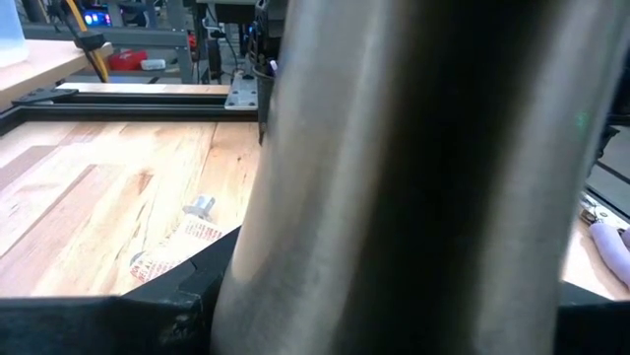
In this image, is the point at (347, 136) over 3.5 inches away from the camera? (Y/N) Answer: N
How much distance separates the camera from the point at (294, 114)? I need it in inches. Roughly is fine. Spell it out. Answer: two inches
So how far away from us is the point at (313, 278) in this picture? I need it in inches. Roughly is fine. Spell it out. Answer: two inches
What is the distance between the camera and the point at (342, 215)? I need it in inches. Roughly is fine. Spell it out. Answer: two inches
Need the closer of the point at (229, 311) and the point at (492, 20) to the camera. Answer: the point at (492, 20)
